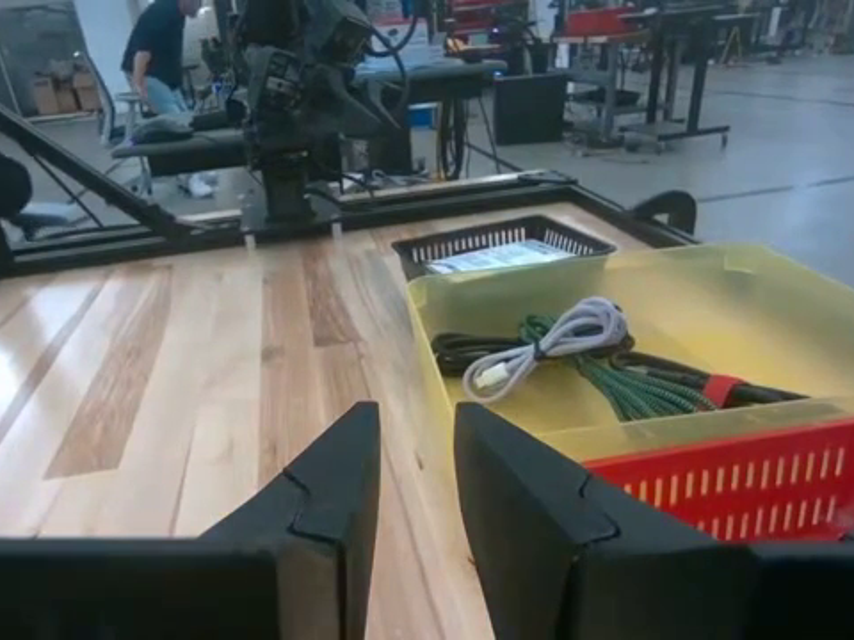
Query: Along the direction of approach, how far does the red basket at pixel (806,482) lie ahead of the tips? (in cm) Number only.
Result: 11.6
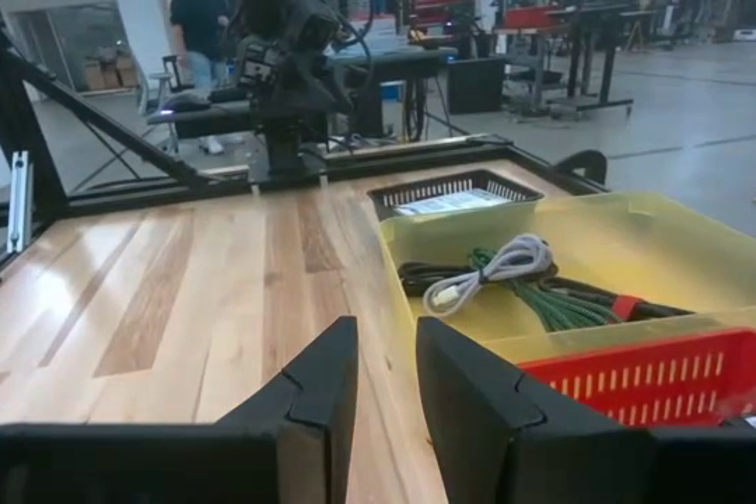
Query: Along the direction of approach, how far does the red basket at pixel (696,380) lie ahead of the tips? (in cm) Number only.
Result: 11.6
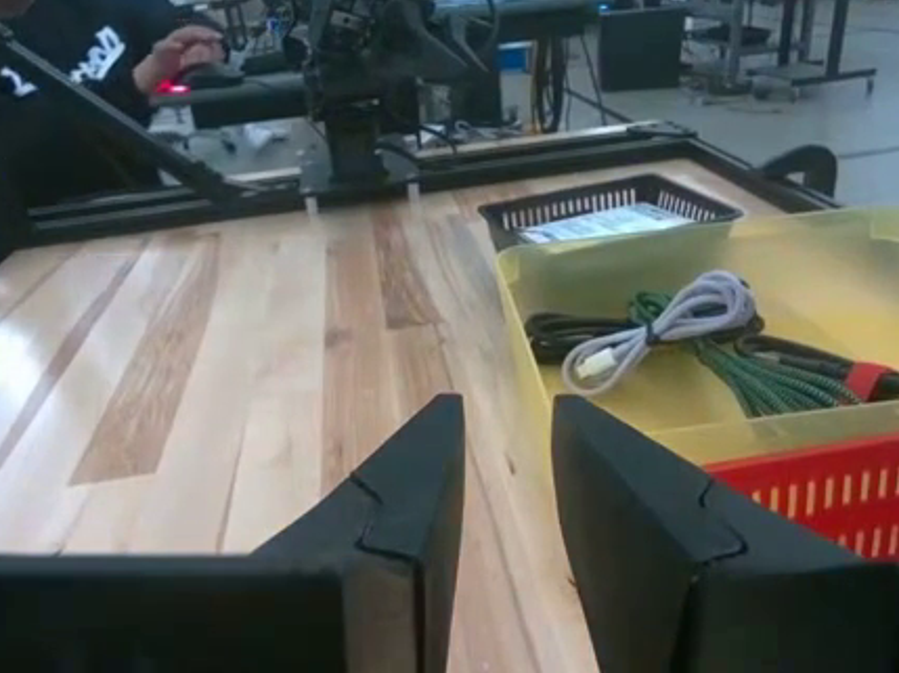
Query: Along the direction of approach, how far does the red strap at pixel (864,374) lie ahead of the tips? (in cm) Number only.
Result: 20.1
